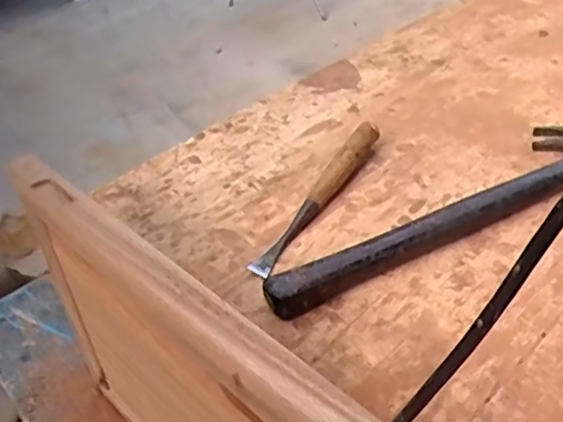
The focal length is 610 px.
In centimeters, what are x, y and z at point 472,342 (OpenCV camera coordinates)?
(8.0, 5.5, 25.1)

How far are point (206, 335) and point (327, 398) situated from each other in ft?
0.32

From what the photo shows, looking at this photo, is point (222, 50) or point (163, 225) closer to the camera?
point (163, 225)

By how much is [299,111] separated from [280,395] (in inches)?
21.23

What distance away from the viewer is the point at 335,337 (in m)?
0.51

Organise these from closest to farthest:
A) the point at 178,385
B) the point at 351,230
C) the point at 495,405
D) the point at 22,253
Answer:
1. the point at 495,405
2. the point at 178,385
3. the point at 351,230
4. the point at 22,253

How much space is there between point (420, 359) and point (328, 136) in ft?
1.17

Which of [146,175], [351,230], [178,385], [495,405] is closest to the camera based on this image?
[495,405]

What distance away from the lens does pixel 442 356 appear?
1.568ft

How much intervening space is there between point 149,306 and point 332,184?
0.887ft

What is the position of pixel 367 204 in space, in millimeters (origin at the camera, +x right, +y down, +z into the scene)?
(92, -6, 646)

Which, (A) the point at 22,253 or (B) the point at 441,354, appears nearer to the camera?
(B) the point at 441,354

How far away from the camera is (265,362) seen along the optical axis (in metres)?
0.37

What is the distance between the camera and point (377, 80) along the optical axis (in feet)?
2.87

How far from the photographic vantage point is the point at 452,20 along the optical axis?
102.7 centimetres

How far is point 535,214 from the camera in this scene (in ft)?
1.93

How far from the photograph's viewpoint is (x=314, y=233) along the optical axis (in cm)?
61.8

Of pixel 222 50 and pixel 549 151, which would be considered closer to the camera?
pixel 549 151

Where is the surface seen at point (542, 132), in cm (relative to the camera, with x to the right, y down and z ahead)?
(29.1, -8.7, 66.0)

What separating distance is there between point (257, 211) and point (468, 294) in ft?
0.81

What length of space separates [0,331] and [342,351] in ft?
2.00

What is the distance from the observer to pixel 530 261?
222 mm

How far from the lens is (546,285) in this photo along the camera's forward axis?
518 millimetres
